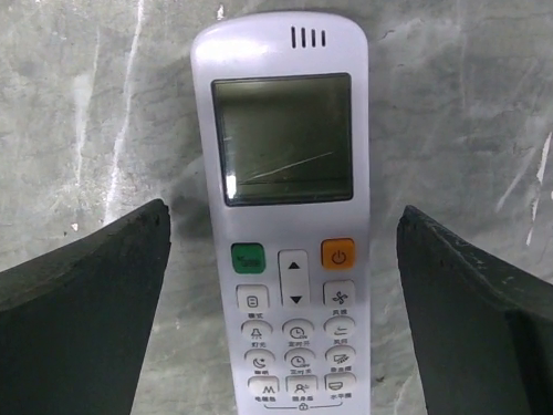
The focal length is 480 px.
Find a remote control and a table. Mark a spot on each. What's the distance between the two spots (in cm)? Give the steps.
Remote control: pixel (281, 208), depth ≈ 13.5 cm
Table: pixel (1, 53), depth ≈ 13.8 cm
Gap across the image ≈ 9.3 cm
Depth gap = 13.8 - 13.5 = 0.3 cm
Distance = √(gap across the image² + depth gap²) = √(9.3² + 0.3²) = 9.3 cm
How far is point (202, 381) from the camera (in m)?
0.182
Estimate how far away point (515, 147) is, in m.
0.155
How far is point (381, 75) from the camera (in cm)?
14.5
